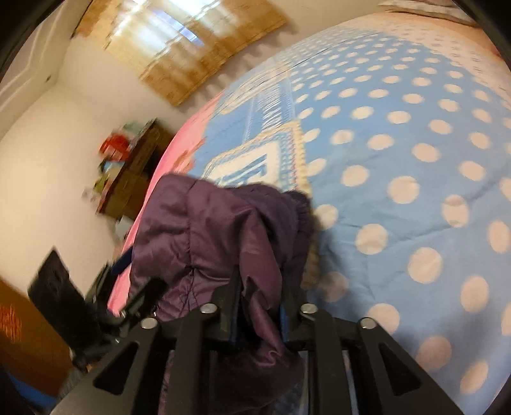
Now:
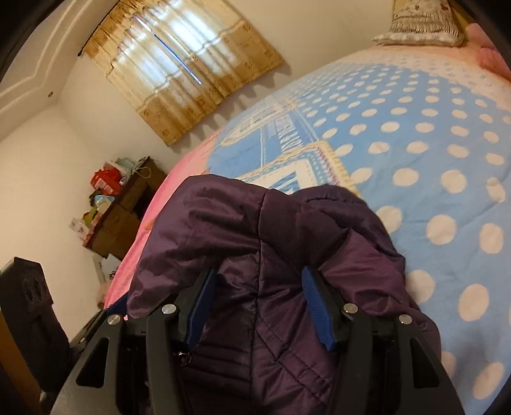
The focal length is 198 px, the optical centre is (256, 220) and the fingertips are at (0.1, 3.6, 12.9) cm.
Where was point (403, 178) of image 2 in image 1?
[352, 177]
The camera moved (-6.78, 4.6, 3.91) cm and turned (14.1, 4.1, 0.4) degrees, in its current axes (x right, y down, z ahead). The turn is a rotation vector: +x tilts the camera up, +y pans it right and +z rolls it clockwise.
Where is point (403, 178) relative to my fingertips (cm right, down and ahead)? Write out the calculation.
In image 1: (352, 177)
Lens distortion: too large to triangulate
Depth by eye ≈ 16.5 cm
Right of the camera ≈ 15.7 cm
Down from the camera ≈ -4.4 cm
Offset = (right, down, depth) - fingertips = (15.7, -4.4, 16.5) - (0.1, 3.6, 12.9) = (15.6, -8.0, 3.6) cm
Between the fingers? no
